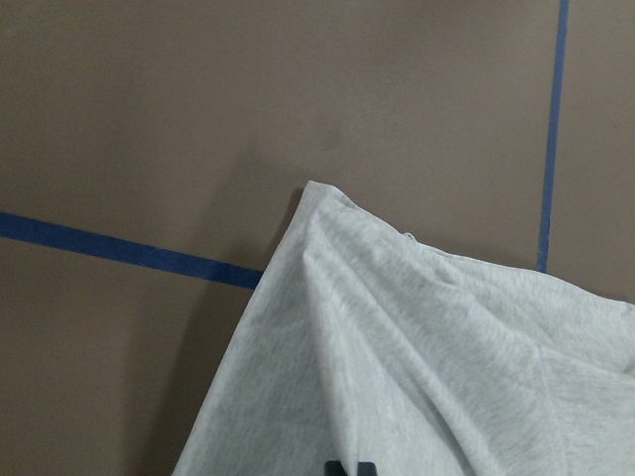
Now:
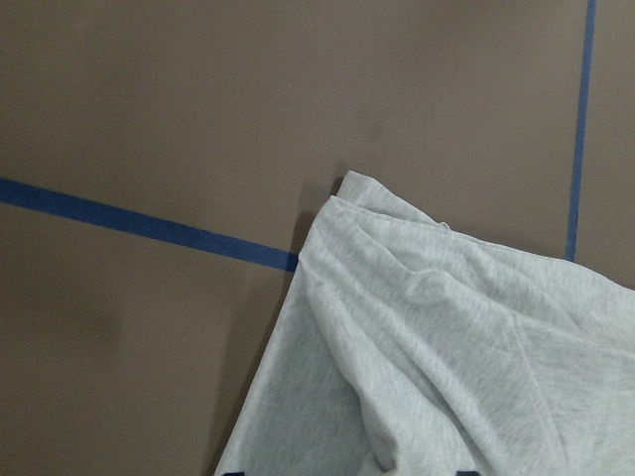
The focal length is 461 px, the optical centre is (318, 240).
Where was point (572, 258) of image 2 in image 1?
[544, 266]
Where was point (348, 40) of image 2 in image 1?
[305, 44]
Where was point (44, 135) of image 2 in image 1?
out of view
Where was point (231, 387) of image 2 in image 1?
[177, 409]
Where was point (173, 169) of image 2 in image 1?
[113, 181]
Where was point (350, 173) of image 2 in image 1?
[310, 182]
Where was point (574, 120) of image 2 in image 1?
[547, 124]
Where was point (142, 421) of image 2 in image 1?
[79, 448]
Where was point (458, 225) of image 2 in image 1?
[422, 235]
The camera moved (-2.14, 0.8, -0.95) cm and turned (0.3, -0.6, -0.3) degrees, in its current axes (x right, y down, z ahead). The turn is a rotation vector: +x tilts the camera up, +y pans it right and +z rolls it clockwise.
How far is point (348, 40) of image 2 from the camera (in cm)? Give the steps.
Match in image 1: (305, 44)
Lens distortion: small
Without the rotation = (305, 44) rotated by (-0.3, 0.6, 0.3) degrees = (311, 47)
Shift in x = 311 − 348 = -37 px
Pixels from centre = 311 − 318 = -7 px
Depth = (focal length × move right − pixels from centre × move ahead) ÷ shift = (461 × (-2.14) − (-7) × (-0.95)) ÷ (-37) = (-986.54 − 6.65) ÷ (-37) = -993.19 ÷ (-37) = 26.8 cm
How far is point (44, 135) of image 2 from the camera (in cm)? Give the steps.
Match in image 1: out of view, so can't triangulate
Depth ≈ 19.8 cm
